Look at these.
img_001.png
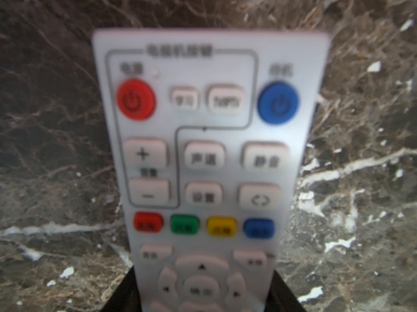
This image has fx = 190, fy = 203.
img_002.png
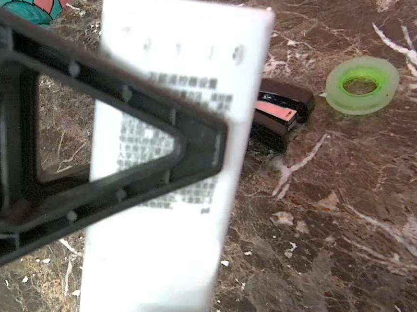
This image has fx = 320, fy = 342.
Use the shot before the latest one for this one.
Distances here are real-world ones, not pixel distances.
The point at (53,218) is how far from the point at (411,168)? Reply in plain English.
I get 19.6 cm.
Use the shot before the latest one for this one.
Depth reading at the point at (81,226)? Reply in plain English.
9.7 cm.
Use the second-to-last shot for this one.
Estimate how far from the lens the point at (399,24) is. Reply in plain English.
Looks like 8.9 cm.
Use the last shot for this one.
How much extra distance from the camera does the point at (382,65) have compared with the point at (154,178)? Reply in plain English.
About 25.1 cm.
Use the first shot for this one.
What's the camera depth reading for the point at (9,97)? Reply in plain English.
I'd say 7.6 cm.
